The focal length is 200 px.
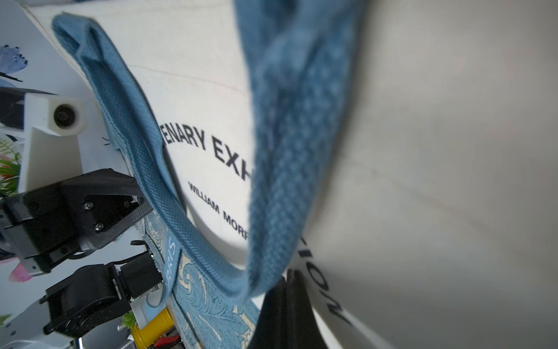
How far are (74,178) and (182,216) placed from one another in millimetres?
109

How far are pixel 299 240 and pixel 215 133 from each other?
5.6 cm

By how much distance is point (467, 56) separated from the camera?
36 mm

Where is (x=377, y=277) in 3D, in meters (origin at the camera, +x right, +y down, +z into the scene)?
(0.034, 0.034, 0.068)

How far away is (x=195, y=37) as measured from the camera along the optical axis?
6.5cm

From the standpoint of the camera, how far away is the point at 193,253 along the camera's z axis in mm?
156

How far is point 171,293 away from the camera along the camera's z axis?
324 mm

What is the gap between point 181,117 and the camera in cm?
9.9

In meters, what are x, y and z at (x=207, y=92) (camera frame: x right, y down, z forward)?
(-0.028, -0.029, 0.075)

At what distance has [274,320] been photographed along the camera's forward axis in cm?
6.5

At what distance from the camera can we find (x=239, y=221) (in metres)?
0.11

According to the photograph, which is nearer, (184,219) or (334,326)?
(334,326)

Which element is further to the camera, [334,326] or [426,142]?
[334,326]

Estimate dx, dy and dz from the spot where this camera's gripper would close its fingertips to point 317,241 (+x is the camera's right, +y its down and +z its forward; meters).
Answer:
(0.015, -0.025, -0.015)

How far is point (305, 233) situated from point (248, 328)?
0.13m

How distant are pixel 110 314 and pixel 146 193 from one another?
0.31 metres

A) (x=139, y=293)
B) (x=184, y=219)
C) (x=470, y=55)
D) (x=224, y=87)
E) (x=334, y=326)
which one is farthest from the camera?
(x=139, y=293)

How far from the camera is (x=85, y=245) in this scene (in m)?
0.17

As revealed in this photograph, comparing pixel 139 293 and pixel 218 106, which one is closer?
pixel 218 106

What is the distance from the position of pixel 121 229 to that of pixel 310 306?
195 millimetres

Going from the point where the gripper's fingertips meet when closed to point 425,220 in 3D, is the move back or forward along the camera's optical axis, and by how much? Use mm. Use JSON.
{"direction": "back", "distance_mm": 45}

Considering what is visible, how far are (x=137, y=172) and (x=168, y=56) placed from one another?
10.2cm

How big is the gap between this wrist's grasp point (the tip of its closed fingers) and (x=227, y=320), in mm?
137

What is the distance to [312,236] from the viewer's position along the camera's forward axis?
81 mm

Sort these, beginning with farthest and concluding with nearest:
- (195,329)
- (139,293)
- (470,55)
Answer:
(139,293) > (195,329) > (470,55)

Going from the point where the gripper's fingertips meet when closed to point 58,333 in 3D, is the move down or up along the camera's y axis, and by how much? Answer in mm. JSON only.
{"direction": "down", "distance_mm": 158}

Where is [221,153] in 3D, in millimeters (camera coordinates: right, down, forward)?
(-27, -8, 88)
